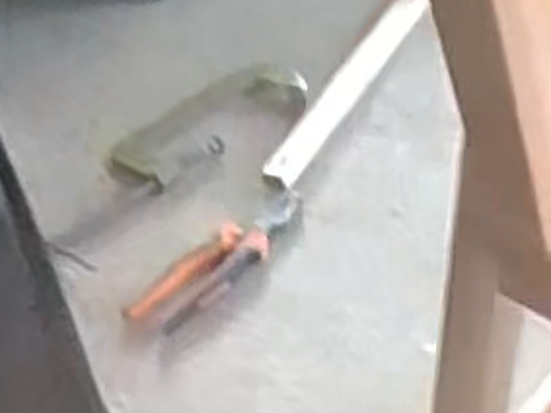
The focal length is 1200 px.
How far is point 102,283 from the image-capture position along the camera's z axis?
1047mm

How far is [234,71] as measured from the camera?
1.205 metres

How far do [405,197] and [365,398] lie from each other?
0.209 m

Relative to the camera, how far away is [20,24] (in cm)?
123.6

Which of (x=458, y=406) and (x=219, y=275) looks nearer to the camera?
(x=458, y=406)

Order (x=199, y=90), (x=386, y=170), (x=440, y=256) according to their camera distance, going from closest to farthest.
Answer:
(x=440, y=256) < (x=386, y=170) < (x=199, y=90)

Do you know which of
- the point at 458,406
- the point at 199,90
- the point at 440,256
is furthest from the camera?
the point at 199,90

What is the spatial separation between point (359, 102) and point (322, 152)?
0.203 ft

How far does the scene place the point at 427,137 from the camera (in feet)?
3.565

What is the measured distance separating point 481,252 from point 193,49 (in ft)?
2.341

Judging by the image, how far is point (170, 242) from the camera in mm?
1073

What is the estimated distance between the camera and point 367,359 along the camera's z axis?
37.88 inches

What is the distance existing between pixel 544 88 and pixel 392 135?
0.594 m

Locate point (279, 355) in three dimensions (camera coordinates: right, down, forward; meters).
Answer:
(0.004, 0.120, 0.980)

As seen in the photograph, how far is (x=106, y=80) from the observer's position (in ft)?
4.035

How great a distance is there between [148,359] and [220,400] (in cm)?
7.1

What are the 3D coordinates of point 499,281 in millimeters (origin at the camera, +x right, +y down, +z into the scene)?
(107, 36, 569)

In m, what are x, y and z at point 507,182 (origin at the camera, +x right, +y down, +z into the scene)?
(0.098, -0.010, 0.502)

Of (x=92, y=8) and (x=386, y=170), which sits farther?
(x=92, y=8)

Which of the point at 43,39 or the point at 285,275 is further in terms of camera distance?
the point at 43,39

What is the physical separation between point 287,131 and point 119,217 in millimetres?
171

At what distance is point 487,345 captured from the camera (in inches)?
24.07

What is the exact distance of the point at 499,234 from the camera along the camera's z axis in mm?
537
